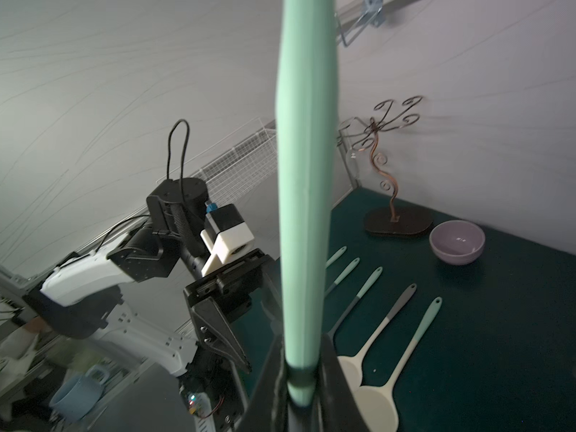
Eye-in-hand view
[request] Measured from the camera, is the spot at <476, 304> farther than the spot at <337, 402>? Format: JSON
[reply] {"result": true}
[request] The mint-green handle near <305, 187> closer than the spot at <154, 171>? Format: JSON
[reply] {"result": true}
[request] Is the spot at <53, 259> more remote from the camera than the spot at <479, 293>? Format: JSON
[reply] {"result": true}
[request] What's the range from the camera to the spot at <203, 25> in centimeters? Format: JSON
[reply] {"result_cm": 67}
[request] How far away does the spot at <500, 153> sit from the point where this was shot in centimeters? Format: JSON
[reply] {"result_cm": 50}
[request] how far is the spot at <476, 304> from the mint-green handle near <305, 187> in real life
[centimeters] Format: JSON
[reply] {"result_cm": 67}
[request] Tell me how far it is between the spot at <500, 153> and the spot at <53, 259>. [centimeters] Format: JSON
[reply] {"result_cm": 112}
